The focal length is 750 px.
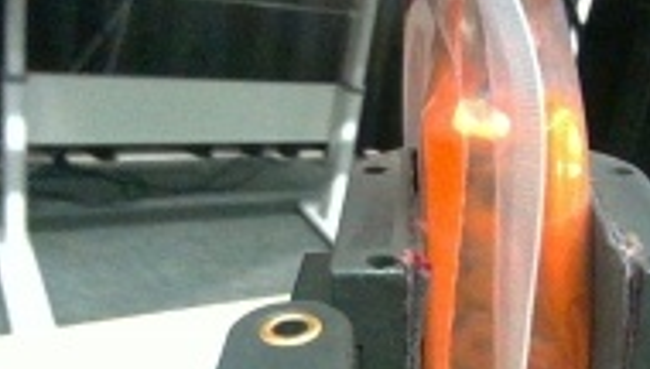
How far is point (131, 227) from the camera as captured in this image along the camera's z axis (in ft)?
6.095

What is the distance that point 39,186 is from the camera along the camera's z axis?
78.21 inches

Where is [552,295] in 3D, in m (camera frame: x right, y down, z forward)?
(0.025, 0.012, 0.080)

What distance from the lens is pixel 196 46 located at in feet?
6.087

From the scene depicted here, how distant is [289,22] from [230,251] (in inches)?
23.49

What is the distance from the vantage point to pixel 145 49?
5.941 feet

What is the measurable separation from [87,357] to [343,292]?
31.8 centimetres

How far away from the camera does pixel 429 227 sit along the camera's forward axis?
0.271ft

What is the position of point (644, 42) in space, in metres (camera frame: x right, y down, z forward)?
(0.653, -0.291, 1.448)

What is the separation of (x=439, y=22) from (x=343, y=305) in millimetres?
34

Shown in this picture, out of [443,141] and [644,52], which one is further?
[644,52]

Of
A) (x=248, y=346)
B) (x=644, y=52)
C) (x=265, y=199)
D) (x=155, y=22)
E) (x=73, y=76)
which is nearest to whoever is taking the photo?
(x=248, y=346)

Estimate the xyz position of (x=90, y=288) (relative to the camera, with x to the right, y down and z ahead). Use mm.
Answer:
(-469, 213, 1580)

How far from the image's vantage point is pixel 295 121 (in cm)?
189.4

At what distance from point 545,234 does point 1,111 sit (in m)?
1.600

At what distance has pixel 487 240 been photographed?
79 millimetres

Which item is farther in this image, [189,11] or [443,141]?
[189,11]

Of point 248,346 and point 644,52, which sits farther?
point 644,52

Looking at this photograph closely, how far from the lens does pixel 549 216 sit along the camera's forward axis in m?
0.079

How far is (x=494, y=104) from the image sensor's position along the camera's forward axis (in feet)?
0.256

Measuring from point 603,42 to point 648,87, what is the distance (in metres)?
0.129

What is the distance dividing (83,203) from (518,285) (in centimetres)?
195.5

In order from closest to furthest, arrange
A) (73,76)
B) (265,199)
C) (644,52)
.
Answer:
(644,52), (73,76), (265,199)
